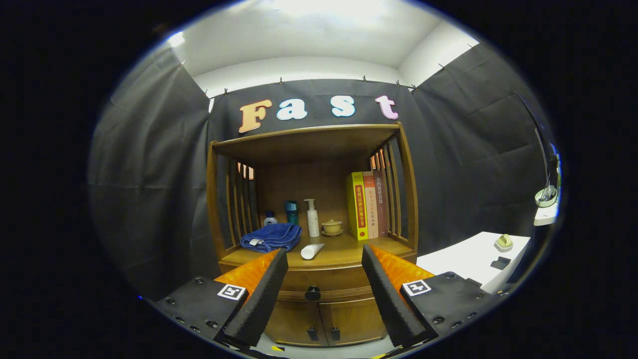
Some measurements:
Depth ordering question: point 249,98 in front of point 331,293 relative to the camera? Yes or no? No
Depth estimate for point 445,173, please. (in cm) Approximately 118 centimetres
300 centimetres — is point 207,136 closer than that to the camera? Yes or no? Yes
